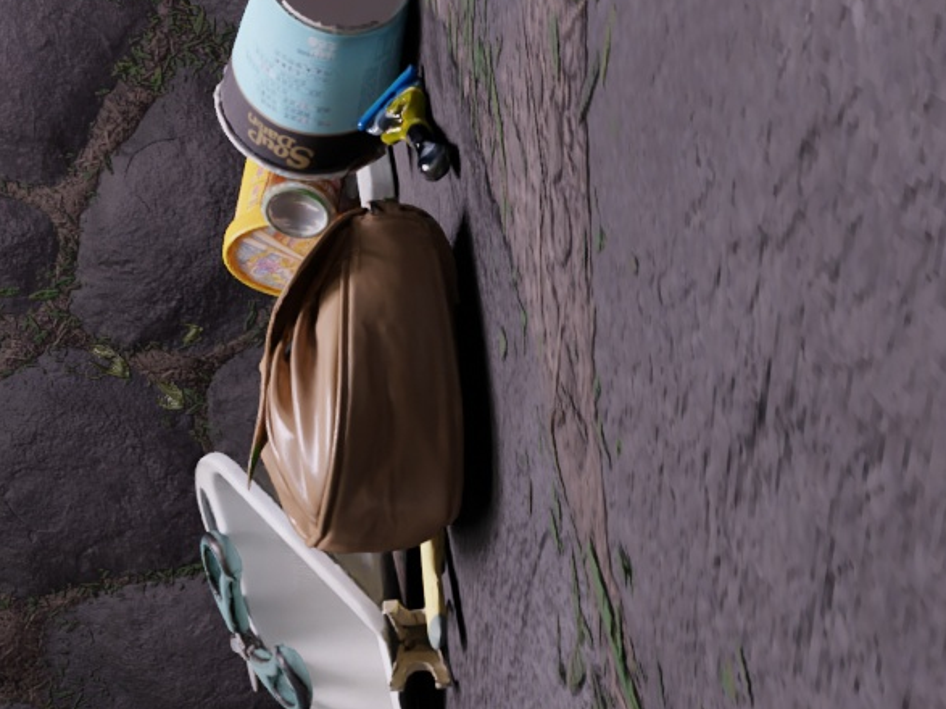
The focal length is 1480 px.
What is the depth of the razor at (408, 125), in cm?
70.8
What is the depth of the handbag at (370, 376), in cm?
69.9
